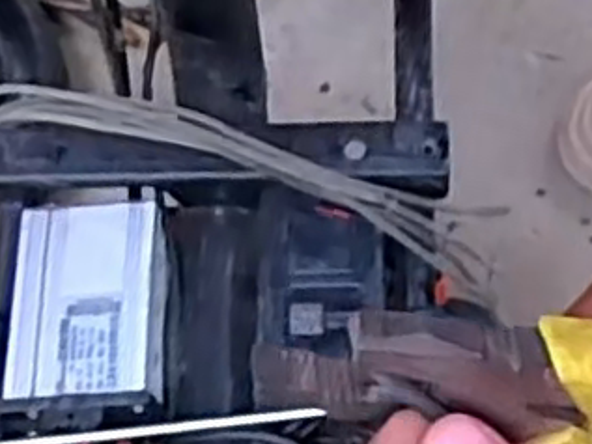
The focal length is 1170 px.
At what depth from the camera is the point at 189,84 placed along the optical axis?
1.925ft

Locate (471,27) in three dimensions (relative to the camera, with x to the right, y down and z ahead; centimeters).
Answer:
(14.4, -16.0, 96.0)

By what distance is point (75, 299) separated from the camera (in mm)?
559

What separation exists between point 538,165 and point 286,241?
39.1cm

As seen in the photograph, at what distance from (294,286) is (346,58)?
0.419 metres

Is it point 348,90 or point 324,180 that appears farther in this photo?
point 348,90

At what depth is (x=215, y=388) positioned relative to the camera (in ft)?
1.824

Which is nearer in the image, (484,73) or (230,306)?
(230,306)

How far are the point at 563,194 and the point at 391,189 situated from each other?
356 millimetres

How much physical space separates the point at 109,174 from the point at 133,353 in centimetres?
9.0

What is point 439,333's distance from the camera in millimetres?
244

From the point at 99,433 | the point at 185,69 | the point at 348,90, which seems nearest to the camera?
the point at 99,433

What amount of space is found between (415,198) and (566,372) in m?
0.313

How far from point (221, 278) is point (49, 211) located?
0.089 m

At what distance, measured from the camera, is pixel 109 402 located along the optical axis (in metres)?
0.531

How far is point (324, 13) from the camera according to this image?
95.3 centimetres

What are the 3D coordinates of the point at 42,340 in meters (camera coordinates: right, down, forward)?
(-0.118, 0.056, 0.554)

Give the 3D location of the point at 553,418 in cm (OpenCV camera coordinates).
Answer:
(5.9, 4.5, 26.2)

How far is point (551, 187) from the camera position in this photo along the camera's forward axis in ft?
2.878

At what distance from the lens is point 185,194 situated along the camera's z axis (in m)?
0.588

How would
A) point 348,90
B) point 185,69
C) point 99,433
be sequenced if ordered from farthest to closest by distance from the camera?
point 348,90 → point 185,69 → point 99,433

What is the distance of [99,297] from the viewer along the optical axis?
55.7 centimetres
